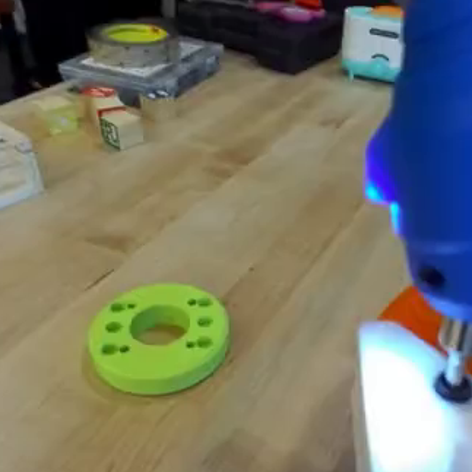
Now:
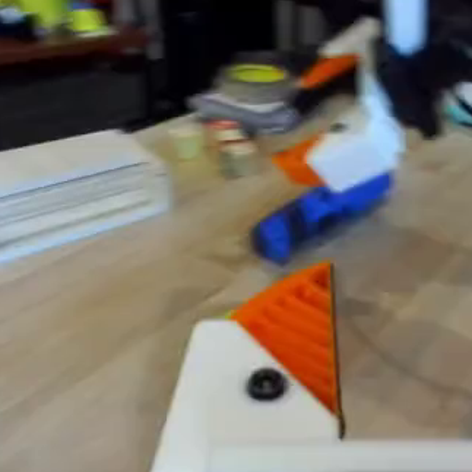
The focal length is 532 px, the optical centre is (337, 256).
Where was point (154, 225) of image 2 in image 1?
[24, 210]
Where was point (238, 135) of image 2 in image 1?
[118, 102]
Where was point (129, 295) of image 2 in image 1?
[0, 292]
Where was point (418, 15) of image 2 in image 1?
out of view
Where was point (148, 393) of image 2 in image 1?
[33, 399]
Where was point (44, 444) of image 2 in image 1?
out of view
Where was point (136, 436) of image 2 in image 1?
[22, 448]
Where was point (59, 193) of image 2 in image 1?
out of view
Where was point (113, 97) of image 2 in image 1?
out of view
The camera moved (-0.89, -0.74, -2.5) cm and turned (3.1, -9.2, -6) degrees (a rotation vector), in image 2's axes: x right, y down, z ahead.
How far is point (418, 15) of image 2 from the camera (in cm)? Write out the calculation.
Same point in image 1: out of view, so can't triangulate
Depth by eye ≈ 33.6 cm
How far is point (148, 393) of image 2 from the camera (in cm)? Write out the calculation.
Same point in image 1: (33, 399)
Lens distortion: small
With the camera's turn undone = (33, 399) rotated by (-3.1, 9.2, 6) degrees = (121, 392)
Parallax in x = 121 − 148 = -27 px
Pixels from centre = 121 − 337 = -216 px
Depth = (focal length × move right − pixels from centre × move ahead) / parallax = (532 × (-0.89) − (-216) × (-2.5)) / (-27) = (-473.48 − 540) / (-27) = -1013.48 / (-27) = 37.5 cm
